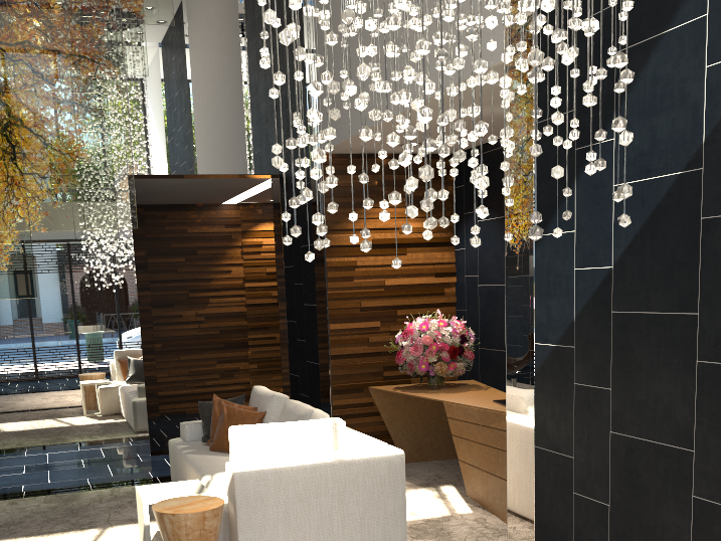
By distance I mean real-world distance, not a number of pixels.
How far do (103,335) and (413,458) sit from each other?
10.9ft

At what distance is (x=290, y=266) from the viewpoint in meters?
9.03

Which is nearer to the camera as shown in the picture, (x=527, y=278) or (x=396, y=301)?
(x=527, y=278)

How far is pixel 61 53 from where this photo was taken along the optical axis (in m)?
7.67

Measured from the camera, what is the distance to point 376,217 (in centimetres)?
813

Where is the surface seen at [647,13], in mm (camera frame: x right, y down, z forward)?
(1173, -1027, 3883)

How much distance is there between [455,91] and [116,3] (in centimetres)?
533

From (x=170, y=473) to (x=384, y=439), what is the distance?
6.68 feet

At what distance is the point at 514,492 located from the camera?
15.9 ft

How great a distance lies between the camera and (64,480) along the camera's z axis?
7.66 metres

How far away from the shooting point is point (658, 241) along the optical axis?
378 centimetres

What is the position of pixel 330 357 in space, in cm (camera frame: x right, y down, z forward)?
(-27, 79, 795)

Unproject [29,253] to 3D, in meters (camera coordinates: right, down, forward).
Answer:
(-2.83, -0.14, 7.50)

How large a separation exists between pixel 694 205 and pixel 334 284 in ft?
15.3

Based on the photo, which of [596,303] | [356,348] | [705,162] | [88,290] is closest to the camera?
[705,162]

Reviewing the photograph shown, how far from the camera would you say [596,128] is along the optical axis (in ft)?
13.7

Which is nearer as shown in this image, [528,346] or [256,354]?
[528,346]

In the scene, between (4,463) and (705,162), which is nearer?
(705,162)

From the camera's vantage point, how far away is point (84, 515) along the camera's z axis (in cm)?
631

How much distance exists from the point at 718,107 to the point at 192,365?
9.23m

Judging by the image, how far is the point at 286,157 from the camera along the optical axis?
29.5 feet

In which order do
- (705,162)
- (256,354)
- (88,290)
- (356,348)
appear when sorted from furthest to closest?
(256,354), (88,290), (356,348), (705,162)

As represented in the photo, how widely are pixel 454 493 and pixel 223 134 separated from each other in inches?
175
